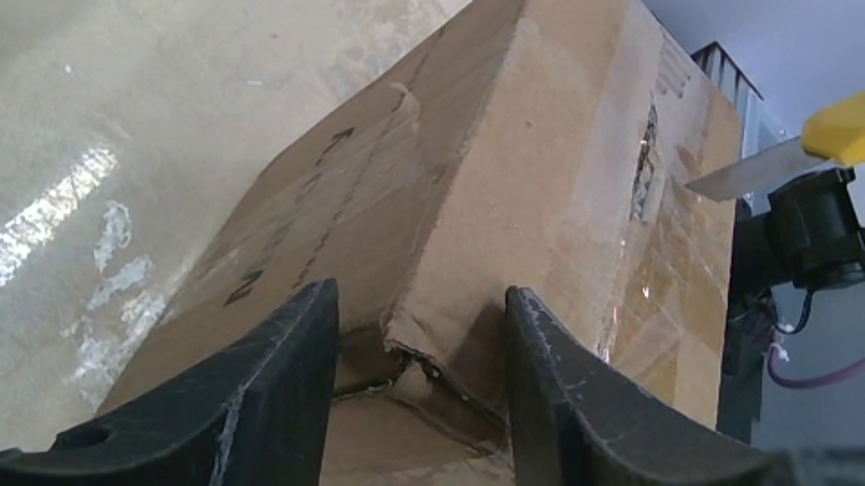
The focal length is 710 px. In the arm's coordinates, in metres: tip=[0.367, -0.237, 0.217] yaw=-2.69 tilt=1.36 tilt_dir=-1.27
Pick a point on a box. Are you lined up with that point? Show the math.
Box: at (528, 149)
Spot straight below the gripper: (418, 299)
Offset right in the image ≈ 0.025 m
Offset up in the image ≈ 0.040 m
Image right, in the arm's axes = (cos(yaw), sin(yaw)) = (cos(-2.69), sin(-2.69)) = (-0.900, -0.436)
Image up, in the arm's axes = (-sin(yaw), cos(yaw)) = (0.436, -0.900)
Move = offset right × image right + offset up × image up = 0.025 × (-0.900, -0.436) + 0.040 × (0.436, -0.900) = (-0.005, -0.047) m
New position = tip + move = (0.367, -0.237) + (-0.005, -0.047) = (0.362, -0.284) m
Distance to move = √((-0.005)² + (-0.047)²) = 0.047 m
Lined up (within 0.02 m)? 0.047 ≥ 0.02, so no
